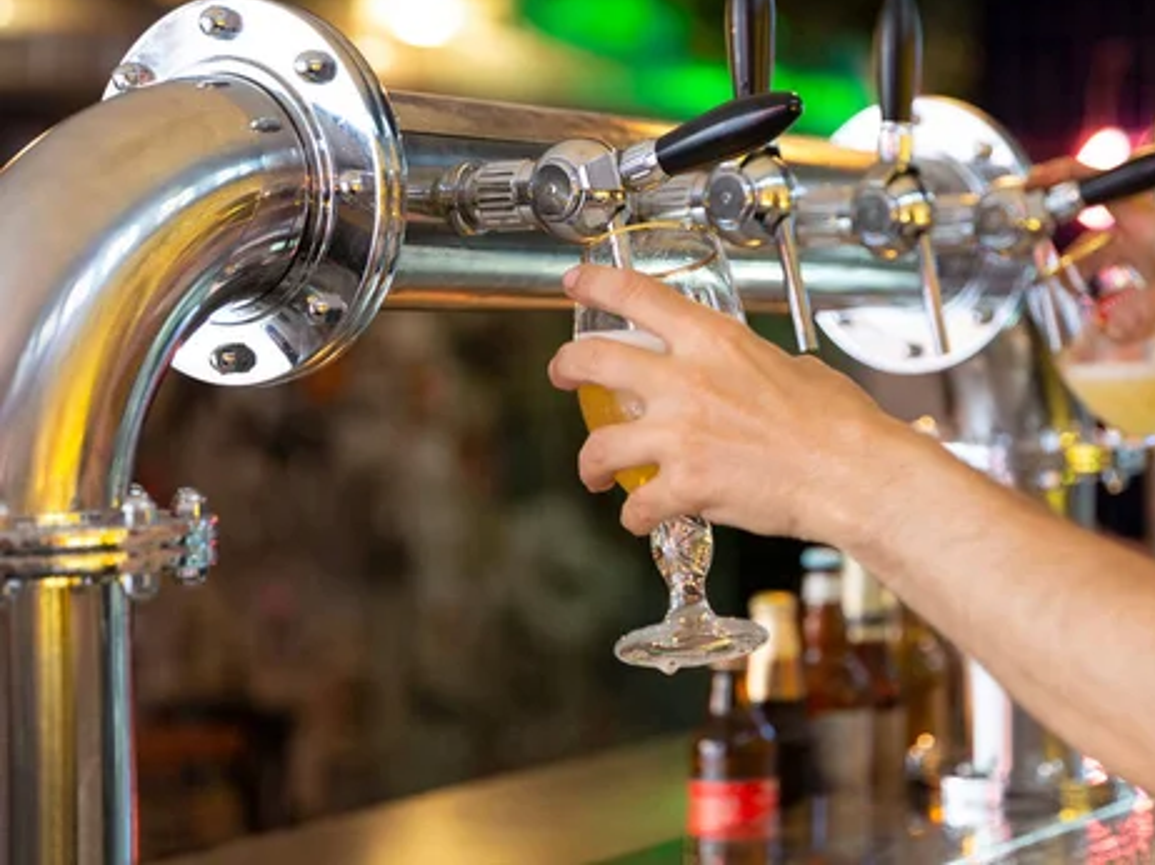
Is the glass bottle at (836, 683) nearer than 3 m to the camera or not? Yes.
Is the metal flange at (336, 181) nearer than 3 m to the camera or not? Yes.
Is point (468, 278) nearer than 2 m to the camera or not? Yes.
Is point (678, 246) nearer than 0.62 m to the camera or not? No.
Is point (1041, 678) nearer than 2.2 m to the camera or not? Yes.
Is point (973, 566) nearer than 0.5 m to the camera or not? No.
